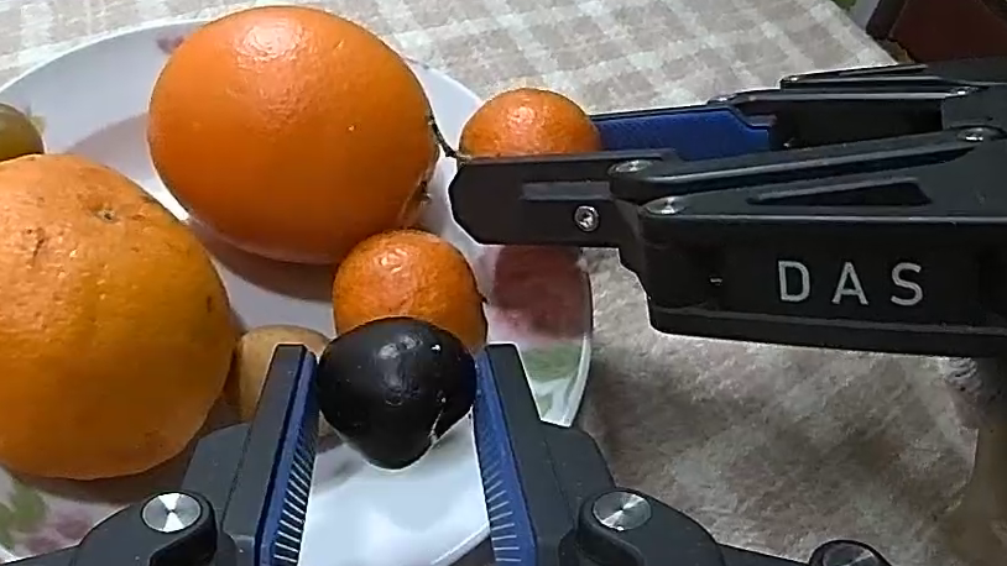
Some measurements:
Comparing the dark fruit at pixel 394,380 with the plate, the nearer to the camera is the dark fruit.
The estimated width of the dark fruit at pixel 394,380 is 2.4 centimeters.
